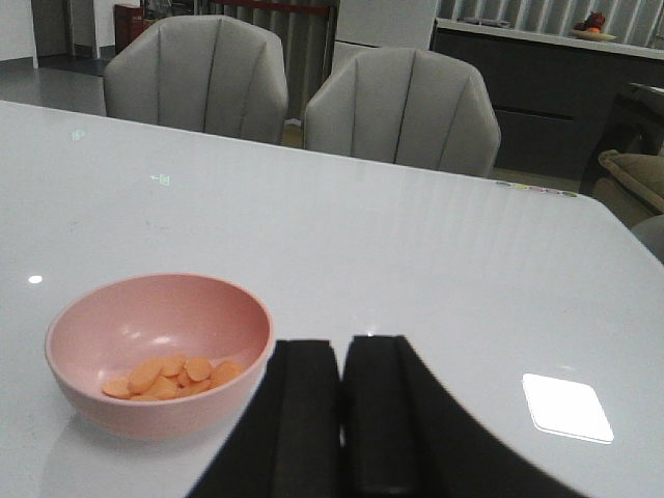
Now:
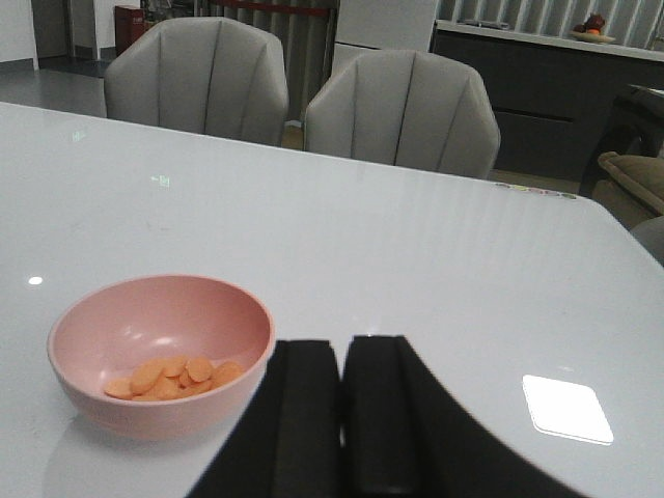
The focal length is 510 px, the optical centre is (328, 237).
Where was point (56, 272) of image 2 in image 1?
[55, 271]
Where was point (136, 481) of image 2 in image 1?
[134, 481]
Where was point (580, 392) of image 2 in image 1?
[581, 391]
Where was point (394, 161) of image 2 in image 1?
[394, 159]
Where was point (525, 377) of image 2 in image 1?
[525, 376]
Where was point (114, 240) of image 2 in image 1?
[113, 238]
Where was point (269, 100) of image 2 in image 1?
[268, 98]
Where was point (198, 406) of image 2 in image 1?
[197, 405]
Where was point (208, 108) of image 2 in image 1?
[207, 106]
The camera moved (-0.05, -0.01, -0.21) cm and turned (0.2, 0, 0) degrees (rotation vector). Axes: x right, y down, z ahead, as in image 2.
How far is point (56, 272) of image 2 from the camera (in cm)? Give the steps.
Same point in image 1: (55, 271)
Lens distortion: small
Without the rotation = (55, 271) rotated by (-0.2, 0, 0) degrees = (55, 273)
Shift in x = 55 - 56 = -1 px, too small to triangulate
Depth ≈ 47.2 cm
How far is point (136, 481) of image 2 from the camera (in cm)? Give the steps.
Same point in image 1: (134, 481)
Lens distortion: small
Without the rotation = (134, 481) rotated by (-0.2, 0, 0) degrees = (134, 483)
Shift in x = 134 - 136 = -2 px, too small to triangulate
Depth ≈ 29.1 cm
